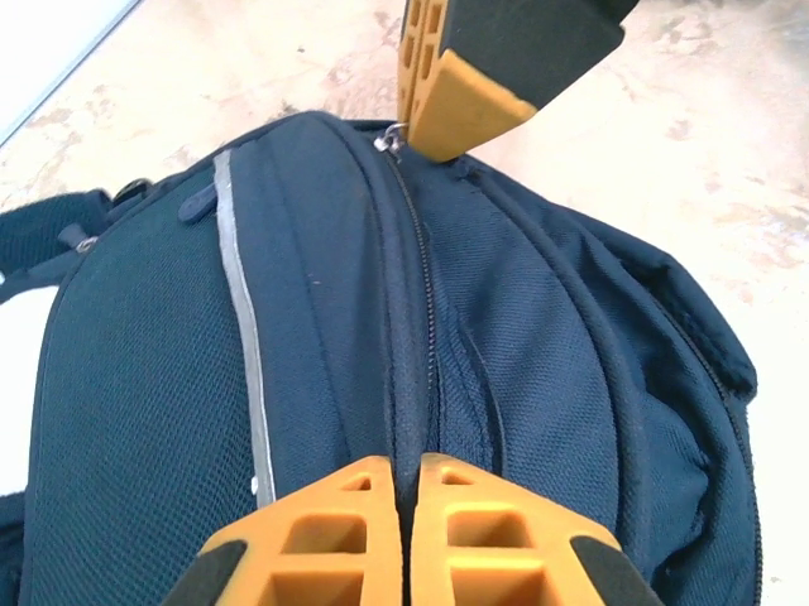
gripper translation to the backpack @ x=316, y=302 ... Left by 2.6 centimeters / up by 1.1 centimeters / forward by 5.6 centimeters
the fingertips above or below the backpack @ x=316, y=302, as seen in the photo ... Below
